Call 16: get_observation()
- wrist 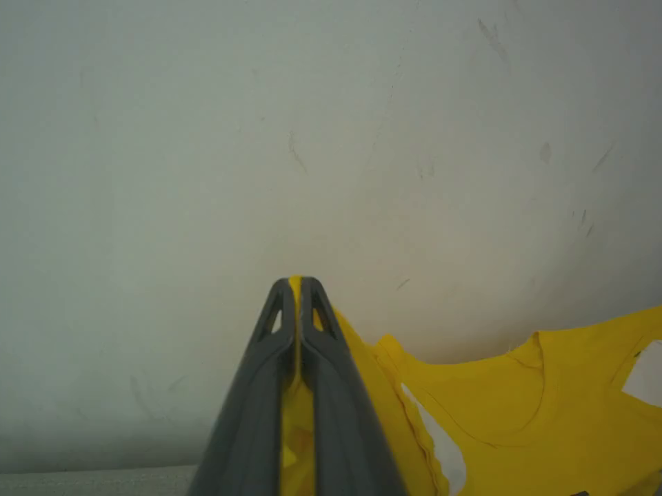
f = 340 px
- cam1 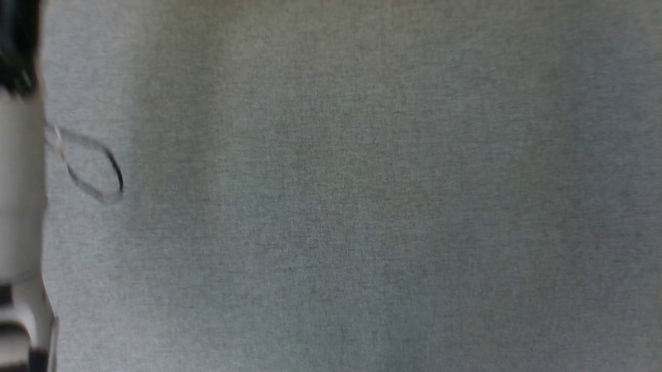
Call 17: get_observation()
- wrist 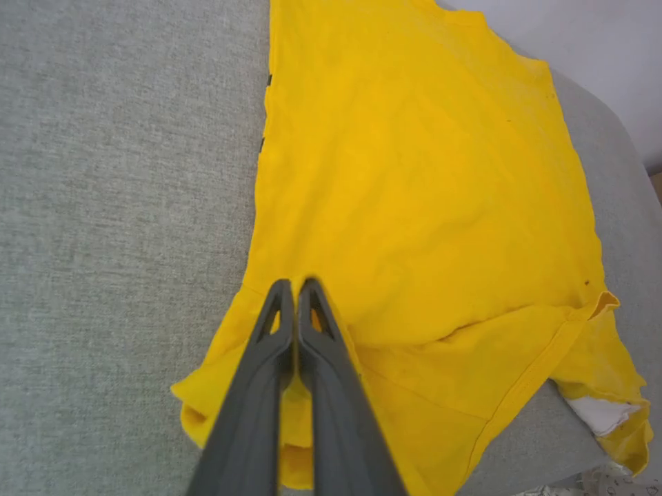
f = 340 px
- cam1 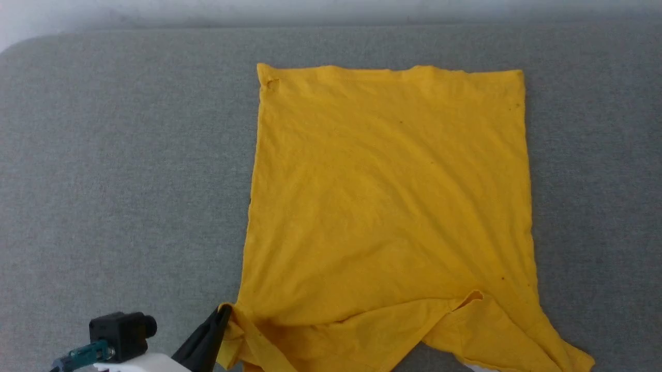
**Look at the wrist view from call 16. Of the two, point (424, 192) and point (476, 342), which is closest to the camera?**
Point (424, 192)

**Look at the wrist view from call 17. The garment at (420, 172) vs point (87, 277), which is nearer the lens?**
Point (87, 277)

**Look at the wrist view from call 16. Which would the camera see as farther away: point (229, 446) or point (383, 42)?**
Point (383, 42)

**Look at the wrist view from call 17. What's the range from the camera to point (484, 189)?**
25.3 cm

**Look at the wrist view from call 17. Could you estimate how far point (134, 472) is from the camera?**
13.3 cm

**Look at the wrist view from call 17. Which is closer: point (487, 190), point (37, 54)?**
Point (37, 54)

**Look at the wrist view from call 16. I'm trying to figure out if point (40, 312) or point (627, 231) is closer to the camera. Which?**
Point (40, 312)

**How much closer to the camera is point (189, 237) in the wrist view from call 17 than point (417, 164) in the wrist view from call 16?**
10.3 cm

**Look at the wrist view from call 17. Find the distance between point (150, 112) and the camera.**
16.0 cm

